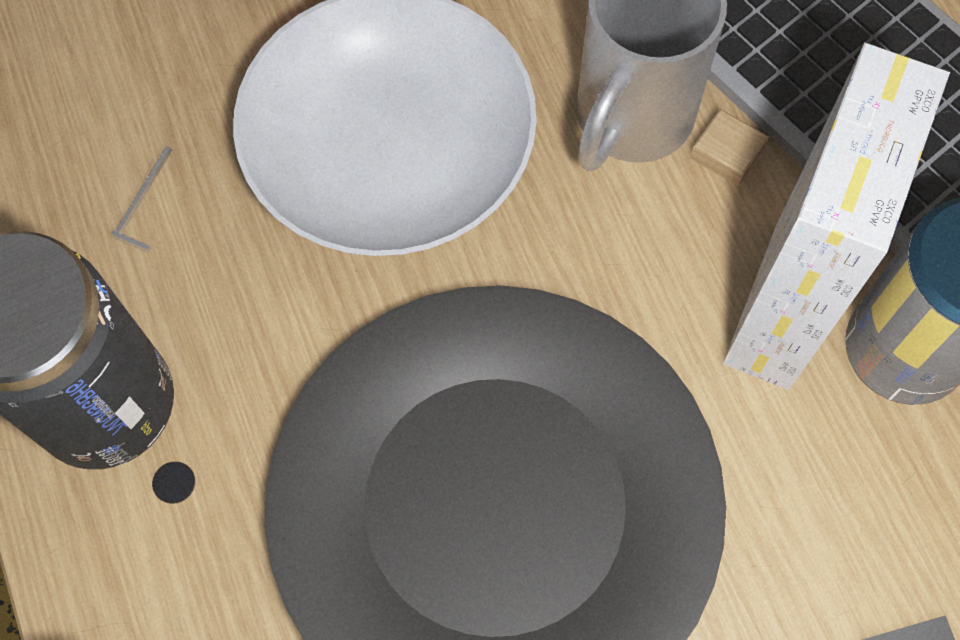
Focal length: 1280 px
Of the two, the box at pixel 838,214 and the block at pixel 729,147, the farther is the block.
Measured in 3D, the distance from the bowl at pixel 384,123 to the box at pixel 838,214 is 306mm.
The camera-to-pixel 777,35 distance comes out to 744mm.
